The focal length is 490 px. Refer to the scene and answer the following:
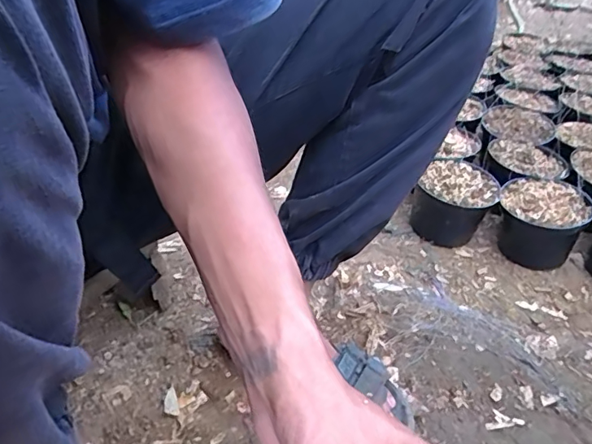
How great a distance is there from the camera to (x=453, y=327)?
0.692 meters

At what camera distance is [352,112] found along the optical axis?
452mm

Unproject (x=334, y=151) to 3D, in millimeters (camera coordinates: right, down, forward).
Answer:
(37, -68, 474)

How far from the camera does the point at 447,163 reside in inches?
33.96

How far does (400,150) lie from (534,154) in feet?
1.859

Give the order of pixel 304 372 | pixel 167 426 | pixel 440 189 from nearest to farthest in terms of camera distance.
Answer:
1. pixel 304 372
2. pixel 167 426
3. pixel 440 189

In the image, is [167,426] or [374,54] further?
[167,426]

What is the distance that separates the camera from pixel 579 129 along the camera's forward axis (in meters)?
1.005

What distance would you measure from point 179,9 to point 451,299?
23.10 inches

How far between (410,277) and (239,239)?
1.717 feet

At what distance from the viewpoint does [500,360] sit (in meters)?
0.652

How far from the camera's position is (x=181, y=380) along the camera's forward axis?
0.623 metres

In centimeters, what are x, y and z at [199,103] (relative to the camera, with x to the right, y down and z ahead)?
(-6.4, -7.8, 33.3)

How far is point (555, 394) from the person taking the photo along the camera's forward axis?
2.017ft

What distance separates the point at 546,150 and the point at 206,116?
0.809 m

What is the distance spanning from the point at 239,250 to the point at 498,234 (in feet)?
2.294

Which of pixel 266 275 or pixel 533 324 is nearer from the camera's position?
pixel 266 275

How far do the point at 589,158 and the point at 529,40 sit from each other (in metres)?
0.671

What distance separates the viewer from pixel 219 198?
0.315 metres

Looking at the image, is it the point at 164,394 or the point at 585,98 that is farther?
the point at 585,98

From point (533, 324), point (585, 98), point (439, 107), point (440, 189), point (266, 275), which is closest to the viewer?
point (266, 275)

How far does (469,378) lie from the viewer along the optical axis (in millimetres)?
637

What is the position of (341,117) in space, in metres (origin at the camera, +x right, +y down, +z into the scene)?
(0.042, -0.098, 0.459)
